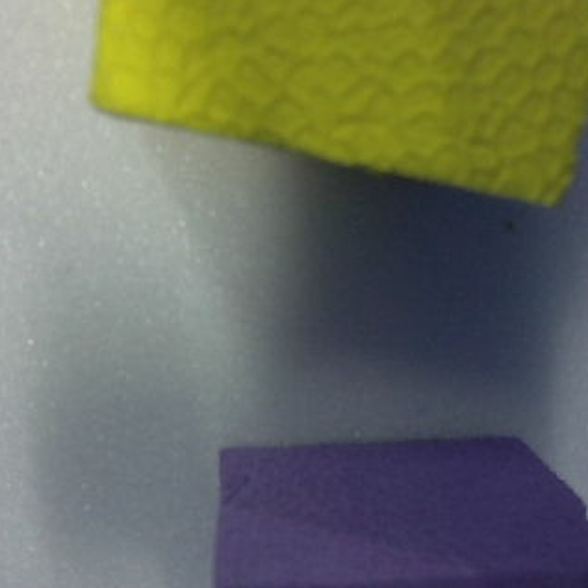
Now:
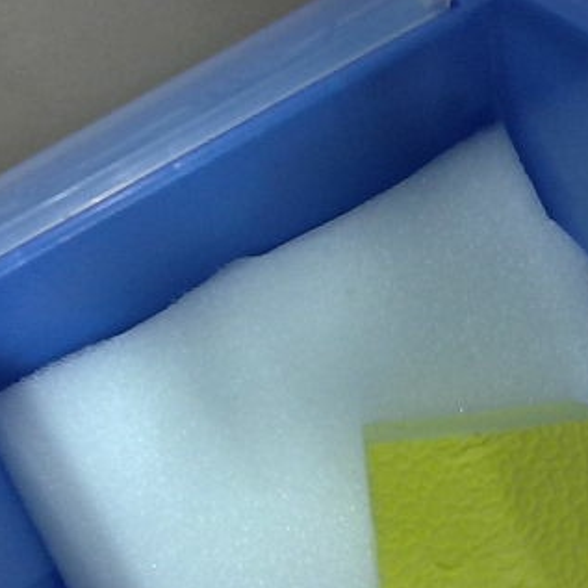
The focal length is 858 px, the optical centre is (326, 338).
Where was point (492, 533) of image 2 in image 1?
out of view
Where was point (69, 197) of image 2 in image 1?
out of view
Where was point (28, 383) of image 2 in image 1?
out of view
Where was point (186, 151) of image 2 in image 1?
out of view
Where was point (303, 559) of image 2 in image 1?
out of view
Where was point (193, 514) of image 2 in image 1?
out of view
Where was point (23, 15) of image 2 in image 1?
out of view
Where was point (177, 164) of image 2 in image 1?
out of view
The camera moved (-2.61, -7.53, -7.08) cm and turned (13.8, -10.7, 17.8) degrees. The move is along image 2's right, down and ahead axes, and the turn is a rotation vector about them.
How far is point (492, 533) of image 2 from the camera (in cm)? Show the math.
In image 1: out of view, so can't triangulate
Depth by eye ≈ 17.4 cm
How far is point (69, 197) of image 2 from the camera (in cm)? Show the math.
In image 1: out of view, so can't triangulate
Depth by eye ≈ 21.0 cm
